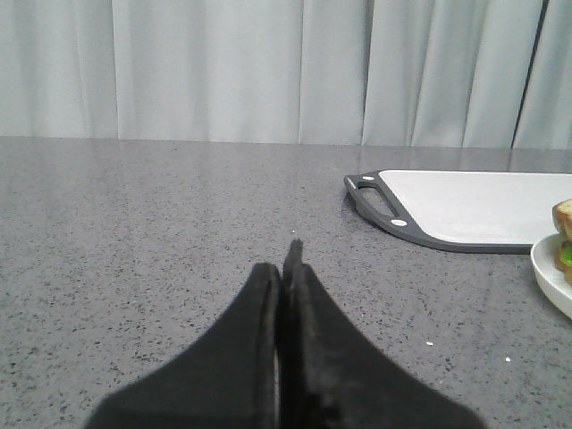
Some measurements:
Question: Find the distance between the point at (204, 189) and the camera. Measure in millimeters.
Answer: 526

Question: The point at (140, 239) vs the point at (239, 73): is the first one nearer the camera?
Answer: Yes

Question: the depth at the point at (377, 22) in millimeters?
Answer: 721

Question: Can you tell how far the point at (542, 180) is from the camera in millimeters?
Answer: 592

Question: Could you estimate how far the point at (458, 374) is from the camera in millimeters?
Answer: 244

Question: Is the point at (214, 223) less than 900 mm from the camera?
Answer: Yes

